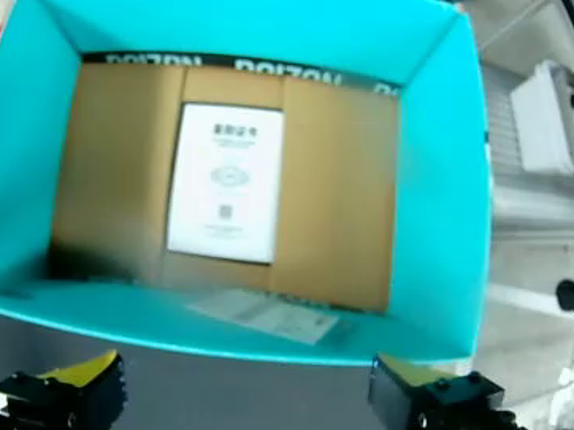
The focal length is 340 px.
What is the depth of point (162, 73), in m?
0.339
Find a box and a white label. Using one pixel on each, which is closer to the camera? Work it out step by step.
Box: at (116, 16), depth ~ 25.6 cm
White label: at (225, 180), depth ~ 34.3 cm
Compare the depths: 25.6 < 34.3
Closer: box
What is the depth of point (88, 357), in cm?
34.4
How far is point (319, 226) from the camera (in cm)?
34.2
